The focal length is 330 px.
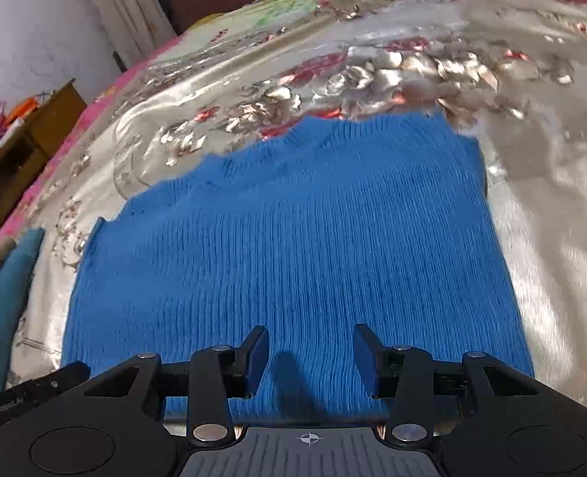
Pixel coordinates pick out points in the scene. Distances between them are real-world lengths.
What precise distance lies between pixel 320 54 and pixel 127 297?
1.372ft

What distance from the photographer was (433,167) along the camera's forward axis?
20.8cm

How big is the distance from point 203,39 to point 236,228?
1006 mm

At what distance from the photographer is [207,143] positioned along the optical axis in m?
0.389

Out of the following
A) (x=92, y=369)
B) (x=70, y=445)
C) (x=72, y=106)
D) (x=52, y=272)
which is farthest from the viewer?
(x=72, y=106)

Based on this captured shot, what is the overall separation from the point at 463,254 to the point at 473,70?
0.250 metres

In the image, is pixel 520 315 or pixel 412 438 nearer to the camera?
pixel 412 438

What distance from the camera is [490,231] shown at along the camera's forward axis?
162 millimetres

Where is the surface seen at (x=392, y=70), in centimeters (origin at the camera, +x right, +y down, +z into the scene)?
(11.0, -19.2, 34.1)

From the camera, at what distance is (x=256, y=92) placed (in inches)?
17.10

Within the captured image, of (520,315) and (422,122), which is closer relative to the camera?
(520,315)

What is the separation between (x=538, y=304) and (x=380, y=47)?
38.5cm

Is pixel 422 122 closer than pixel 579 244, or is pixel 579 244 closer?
pixel 579 244

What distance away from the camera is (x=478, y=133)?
237mm

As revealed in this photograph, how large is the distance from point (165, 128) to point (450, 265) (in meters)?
0.441

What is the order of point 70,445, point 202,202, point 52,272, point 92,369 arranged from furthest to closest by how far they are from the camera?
point 52,272 → point 202,202 → point 92,369 → point 70,445

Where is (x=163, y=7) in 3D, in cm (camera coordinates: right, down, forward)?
(-92.3, -160.8, 183.4)

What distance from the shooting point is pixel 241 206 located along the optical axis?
0.808 ft

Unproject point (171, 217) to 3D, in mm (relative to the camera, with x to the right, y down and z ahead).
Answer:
(-103, -18, 273)

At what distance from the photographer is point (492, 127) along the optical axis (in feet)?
0.773

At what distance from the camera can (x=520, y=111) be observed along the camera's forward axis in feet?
0.767

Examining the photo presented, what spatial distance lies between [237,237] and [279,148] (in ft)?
0.350

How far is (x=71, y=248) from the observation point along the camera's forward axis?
0.358 m
